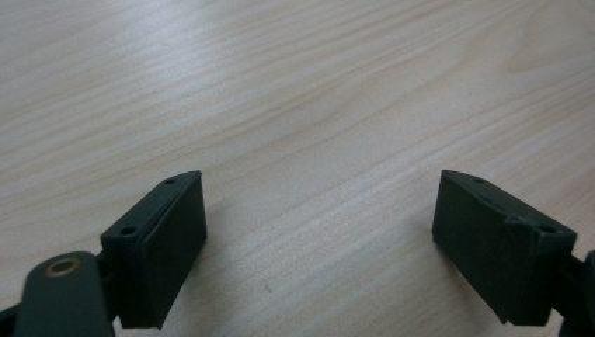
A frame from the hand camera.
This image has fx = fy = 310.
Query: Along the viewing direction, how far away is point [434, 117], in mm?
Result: 129 millimetres
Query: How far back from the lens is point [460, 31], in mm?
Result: 155 millimetres
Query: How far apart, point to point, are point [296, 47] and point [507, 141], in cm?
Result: 10.2 centimetres
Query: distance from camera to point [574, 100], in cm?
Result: 13.4 centimetres
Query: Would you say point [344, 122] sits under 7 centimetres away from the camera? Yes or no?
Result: no
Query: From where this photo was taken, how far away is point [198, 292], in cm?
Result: 9.5 centimetres
